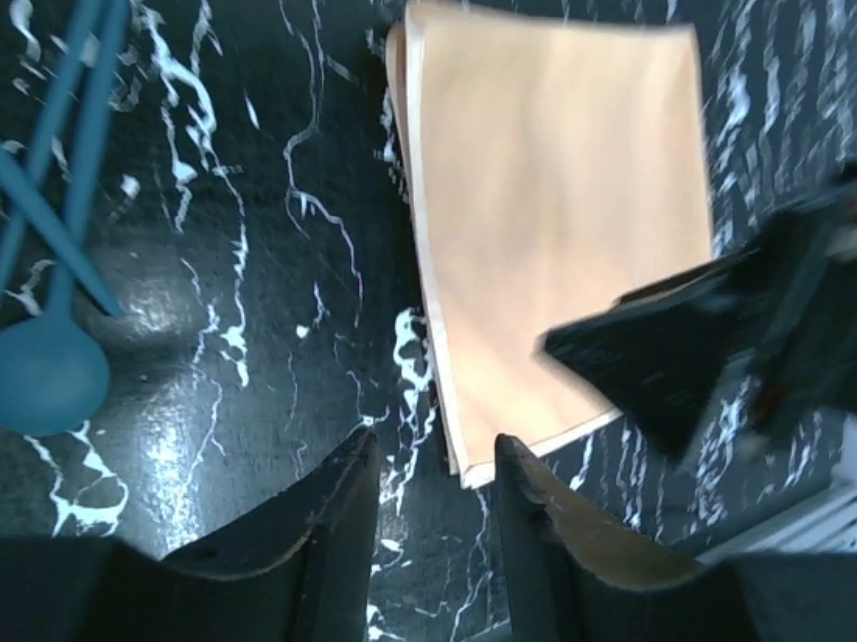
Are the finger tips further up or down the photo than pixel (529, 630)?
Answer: The finger tips are further up in the photo.
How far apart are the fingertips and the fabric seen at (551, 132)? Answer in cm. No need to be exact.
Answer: It measures 26 centimeters.
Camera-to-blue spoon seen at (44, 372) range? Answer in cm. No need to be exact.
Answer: Around 21 centimeters.
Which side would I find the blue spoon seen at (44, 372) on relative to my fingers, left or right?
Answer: Left, that's it.
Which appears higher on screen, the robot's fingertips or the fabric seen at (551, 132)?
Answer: The fabric seen at (551, 132) is higher in the photo.
